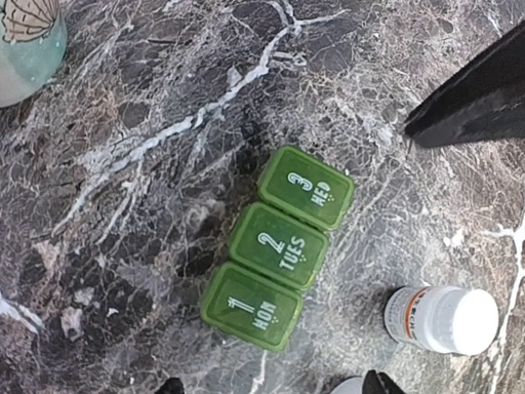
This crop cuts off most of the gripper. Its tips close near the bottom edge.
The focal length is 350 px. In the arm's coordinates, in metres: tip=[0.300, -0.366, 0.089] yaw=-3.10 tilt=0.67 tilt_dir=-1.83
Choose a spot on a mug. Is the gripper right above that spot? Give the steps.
Mug: at (8, 31)
Where the gripper would land: (243, 349)
Gap right in the picture ≈ -0.115 m
Gap up in the picture ≈ 0.133 m
Picture right, in the arm's axes = (cos(yaw), sin(yaw)) = (cos(-3.10), sin(-3.10)) = (-0.999, -0.042)
Picture up, in the arm's axes = (-sin(yaw), cos(yaw)) = (0.042, -0.999)
Move = gap right × picture right + gap up × picture up = -0.115 × (-0.999, -0.042) + 0.133 × (0.042, -0.999) = (0.120, -0.128) m
New position = tip + move = (0.300, -0.366) + (0.120, -0.128) = (0.420, -0.494) m
Length of the move = √(0.120² + (-0.128)²) = 0.175 m
Lined up (within 0.02 m)? 0.175 ≥ 0.02, so no
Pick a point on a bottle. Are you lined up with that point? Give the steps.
Bottle: at (444, 320)
Where the gripper would land: (243, 349)
Gap right in the picture ≈ 0.079 m
Gap up in the picture ≈ 0.013 m
Picture right, in the arm's axes = (cos(yaw), sin(yaw)) = (cos(-3.10), sin(-3.10)) = (-0.999, -0.042)
Picture up, in the arm's axes = (-sin(yaw), cos(yaw)) = (0.042, -0.999)
Move = gap right × picture right + gap up × picture up = 0.079 × (-0.999, -0.042) + 0.013 × (0.042, -0.999) = (-0.078, -0.016) m
New position = tip + move = (0.300, -0.366) + (-0.078, -0.016) = (0.222, -0.382) m
Length of the move = √((-0.078)² + (-0.016)²) = 0.080 m
Lined up (within 0.02 m)? 0.080 ≥ 0.02, so no
